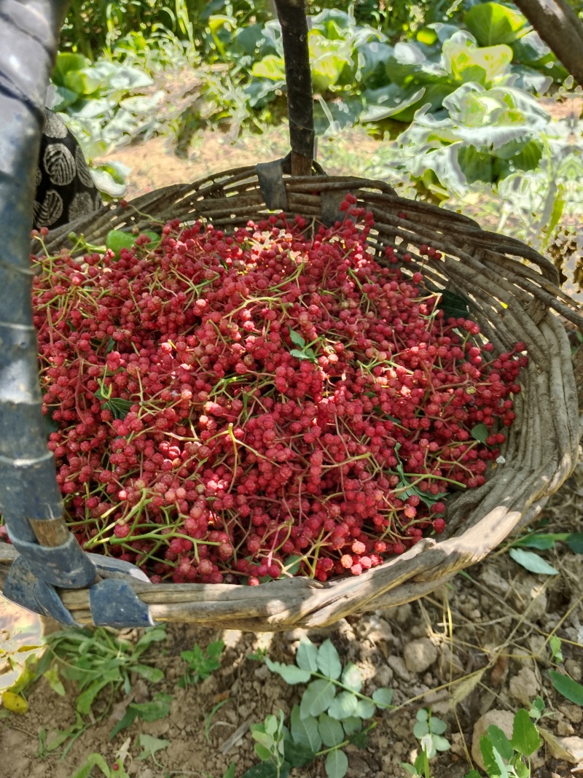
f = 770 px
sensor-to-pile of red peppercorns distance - 57.5 cm
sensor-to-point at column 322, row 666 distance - 59.7 cm
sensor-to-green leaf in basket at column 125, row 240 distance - 69.5 cm
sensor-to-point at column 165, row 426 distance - 55.2 cm
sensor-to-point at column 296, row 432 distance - 56.5 cm
